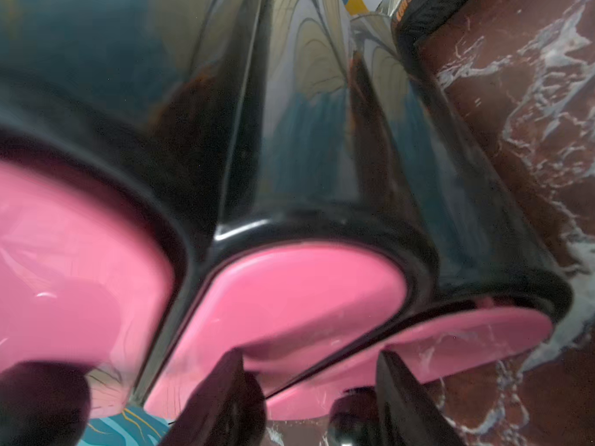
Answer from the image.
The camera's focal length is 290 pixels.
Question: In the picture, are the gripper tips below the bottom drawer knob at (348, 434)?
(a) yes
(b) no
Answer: (b)

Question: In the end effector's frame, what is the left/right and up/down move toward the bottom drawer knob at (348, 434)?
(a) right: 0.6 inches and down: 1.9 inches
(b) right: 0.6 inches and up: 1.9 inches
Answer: (a)

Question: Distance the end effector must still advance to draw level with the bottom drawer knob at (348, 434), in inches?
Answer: 0.2 inches

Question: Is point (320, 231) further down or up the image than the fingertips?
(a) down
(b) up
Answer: (b)

